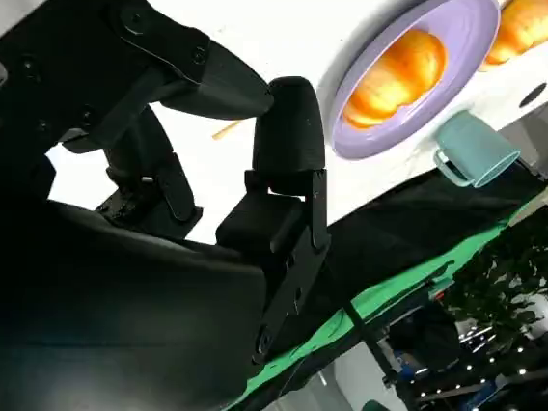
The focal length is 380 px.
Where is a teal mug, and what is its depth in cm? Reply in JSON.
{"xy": [479, 150], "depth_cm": 52.7}
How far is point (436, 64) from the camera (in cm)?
32.3
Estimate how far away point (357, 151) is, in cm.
41.3
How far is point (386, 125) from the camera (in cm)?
42.9
